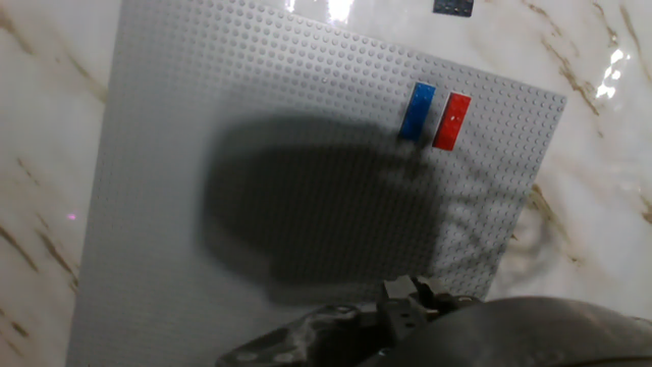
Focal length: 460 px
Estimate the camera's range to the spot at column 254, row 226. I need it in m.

0.425 metres

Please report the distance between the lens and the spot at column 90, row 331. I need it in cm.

44.6 centimetres

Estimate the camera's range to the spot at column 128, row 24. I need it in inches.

14.6 inches

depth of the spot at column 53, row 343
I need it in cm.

44.8 centimetres

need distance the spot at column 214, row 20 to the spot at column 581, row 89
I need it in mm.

320 millimetres

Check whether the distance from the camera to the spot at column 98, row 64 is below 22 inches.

Yes

